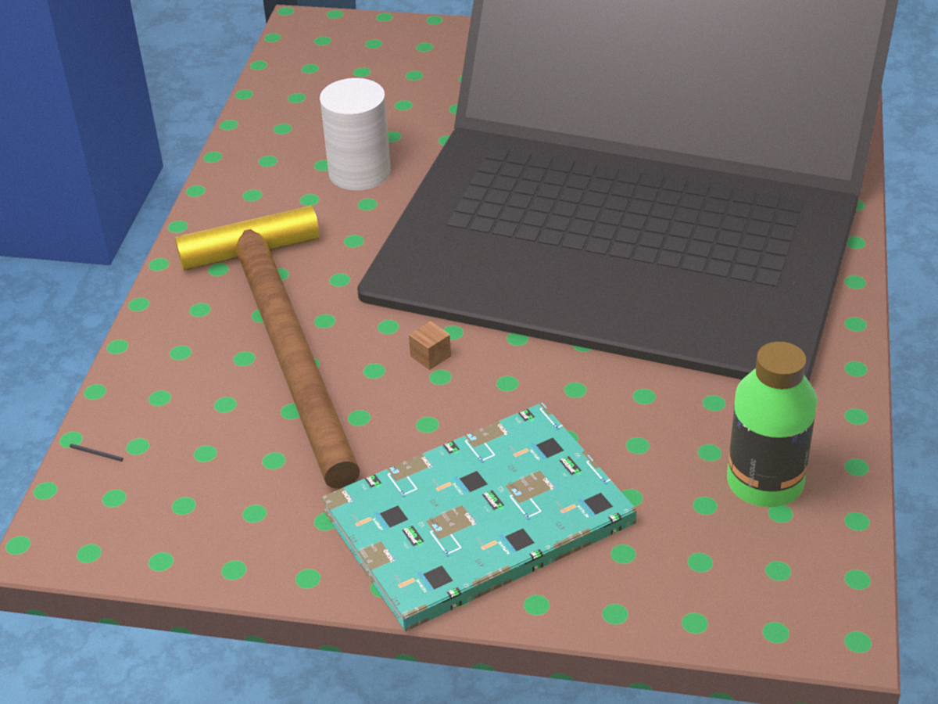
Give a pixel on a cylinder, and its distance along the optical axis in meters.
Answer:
[356, 133], 1.282 meters

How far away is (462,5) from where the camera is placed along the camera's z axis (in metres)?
2.874

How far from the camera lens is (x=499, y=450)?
3.516 ft

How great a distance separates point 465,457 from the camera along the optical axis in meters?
1.068

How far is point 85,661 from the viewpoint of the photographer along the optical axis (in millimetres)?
1814

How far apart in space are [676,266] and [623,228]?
0.205 ft

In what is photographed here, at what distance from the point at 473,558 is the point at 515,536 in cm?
3.2

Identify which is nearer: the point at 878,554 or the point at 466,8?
the point at 878,554

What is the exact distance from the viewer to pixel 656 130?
4.305 ft

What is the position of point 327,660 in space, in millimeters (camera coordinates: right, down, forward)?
(-161, 350, 1803)

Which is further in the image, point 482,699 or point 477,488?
point 482,699

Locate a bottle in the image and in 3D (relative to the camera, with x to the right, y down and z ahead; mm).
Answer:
[772, 428], at (190, 48, 995)

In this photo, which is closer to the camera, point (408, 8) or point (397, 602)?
point (397, 602)

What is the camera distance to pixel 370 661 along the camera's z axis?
5.906 feet

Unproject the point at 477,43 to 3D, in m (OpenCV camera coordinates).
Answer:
(0.008, -0.262, 1.348)

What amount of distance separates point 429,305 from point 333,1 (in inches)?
63.01

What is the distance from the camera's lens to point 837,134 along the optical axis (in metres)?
1.270

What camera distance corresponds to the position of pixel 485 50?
134.6 cm

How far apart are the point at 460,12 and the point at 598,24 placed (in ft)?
5.195
